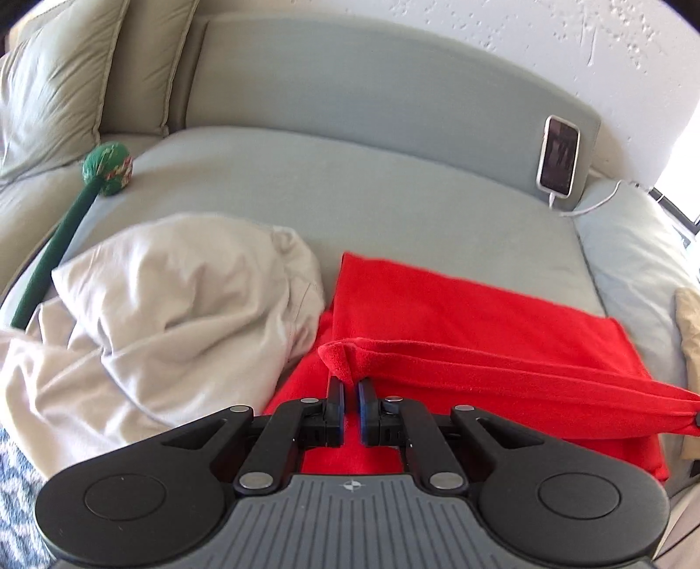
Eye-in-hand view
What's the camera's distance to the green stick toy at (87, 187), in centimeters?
Its depth is about 29.6 centimeters.
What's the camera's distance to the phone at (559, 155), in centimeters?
Its depth is about 50.1 centimeters.
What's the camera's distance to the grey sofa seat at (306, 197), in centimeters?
Its depth is about 39.9 centimeters.
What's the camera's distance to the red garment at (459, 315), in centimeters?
Its depth is about 28.2 centimeters.
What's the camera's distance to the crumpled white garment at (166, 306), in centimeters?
Its depth is about 18.6 centimeters.
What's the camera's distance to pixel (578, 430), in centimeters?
Its depth is about 16.0 centimeters.
